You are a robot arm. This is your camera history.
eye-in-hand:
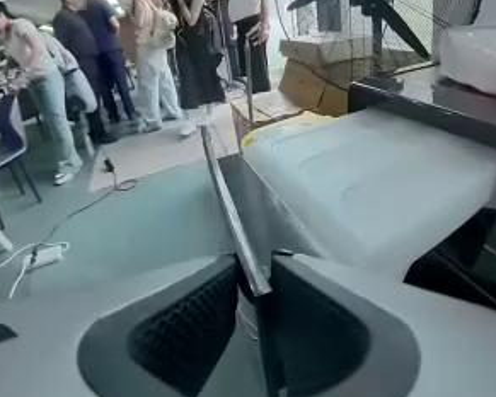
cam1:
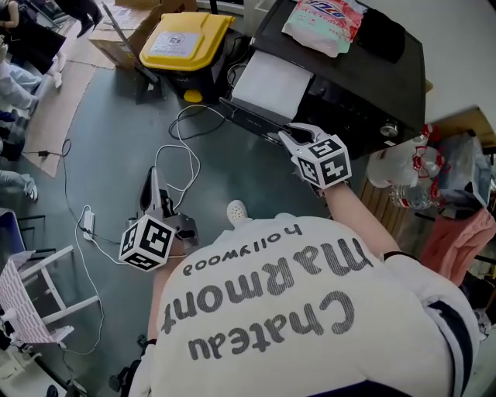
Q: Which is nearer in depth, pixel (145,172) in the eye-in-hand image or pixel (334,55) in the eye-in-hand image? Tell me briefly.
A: Pixel (334,55) in the eye-in-hand image is closer to the camera.
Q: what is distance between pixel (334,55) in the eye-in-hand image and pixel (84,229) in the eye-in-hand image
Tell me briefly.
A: That's roughly 1.75 m.
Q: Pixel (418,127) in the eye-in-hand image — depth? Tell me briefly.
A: 0.22 m from the camera.
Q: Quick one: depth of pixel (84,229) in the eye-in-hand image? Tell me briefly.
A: Depth: 1.48 m.
